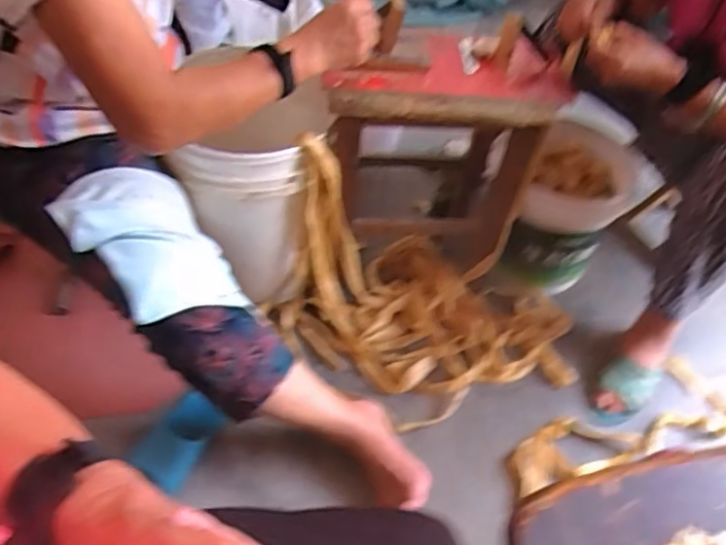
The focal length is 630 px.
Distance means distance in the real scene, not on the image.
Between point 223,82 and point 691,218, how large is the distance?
671 mm

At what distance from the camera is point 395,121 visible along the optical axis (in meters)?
0.92

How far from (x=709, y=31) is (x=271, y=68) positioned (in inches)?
29.01

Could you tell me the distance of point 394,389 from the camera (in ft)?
3.45

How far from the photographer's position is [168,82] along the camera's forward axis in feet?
2.37

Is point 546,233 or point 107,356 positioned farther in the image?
point 107,356

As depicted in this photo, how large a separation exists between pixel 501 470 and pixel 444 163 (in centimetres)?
61.3

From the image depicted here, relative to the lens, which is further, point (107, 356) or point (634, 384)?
point (107, 356)

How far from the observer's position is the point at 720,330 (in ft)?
4.01

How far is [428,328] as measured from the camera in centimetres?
113.1

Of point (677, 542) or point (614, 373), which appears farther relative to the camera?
point (614, 373)

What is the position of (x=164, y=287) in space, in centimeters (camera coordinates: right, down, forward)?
(-22.8, 1.7, 71.9)

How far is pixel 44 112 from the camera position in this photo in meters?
0.83

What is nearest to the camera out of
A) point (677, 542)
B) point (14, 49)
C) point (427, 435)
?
point (677, 542)

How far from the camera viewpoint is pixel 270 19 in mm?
1184

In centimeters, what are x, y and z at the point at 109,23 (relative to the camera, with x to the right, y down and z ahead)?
(-27.5, -27.0, 67.9)

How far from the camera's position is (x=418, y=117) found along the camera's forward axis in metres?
0.93

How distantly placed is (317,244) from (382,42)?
0.34m

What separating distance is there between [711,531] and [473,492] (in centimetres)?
47.6

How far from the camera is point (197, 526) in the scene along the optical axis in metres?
0.29

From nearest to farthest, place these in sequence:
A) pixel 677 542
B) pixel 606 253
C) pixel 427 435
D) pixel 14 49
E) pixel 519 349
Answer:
pixel 677 542 < pixel 14 49 < pixel 427 435 < pixel 519 349 < pixel 606 253

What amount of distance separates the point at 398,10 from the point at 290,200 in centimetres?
32.7

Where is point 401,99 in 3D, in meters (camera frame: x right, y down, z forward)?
(0.057, -0.254, 0.919)
